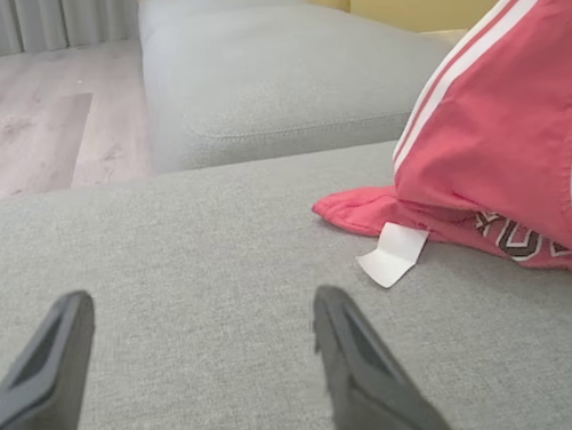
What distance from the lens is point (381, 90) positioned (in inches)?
31.91

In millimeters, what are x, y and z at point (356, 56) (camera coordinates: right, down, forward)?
(109, -252, 940)

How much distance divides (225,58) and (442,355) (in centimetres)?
82.0

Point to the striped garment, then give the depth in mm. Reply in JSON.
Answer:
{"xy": [533, 120], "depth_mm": 303}

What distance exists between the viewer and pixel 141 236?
38.6cm

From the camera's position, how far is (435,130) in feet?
1.064

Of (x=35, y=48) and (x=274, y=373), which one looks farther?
(x=35, y=48)

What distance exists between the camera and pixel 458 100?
0.312m

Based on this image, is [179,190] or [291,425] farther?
[179,190]

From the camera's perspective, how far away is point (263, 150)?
0.732m

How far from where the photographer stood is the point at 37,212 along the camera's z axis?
0.447 meters

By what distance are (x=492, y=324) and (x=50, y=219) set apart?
1.067 ft

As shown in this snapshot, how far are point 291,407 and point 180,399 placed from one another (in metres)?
0.051

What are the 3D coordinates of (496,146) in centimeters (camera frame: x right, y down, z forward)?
(10.4, -3.4, 30.3)

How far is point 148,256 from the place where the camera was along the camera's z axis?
1.173 feet

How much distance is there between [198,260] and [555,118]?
20.8cm

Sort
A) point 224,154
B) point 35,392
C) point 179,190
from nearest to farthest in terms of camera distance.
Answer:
point 35,392 < point 179,190 < point 224,154

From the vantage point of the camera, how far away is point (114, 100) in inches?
89.66
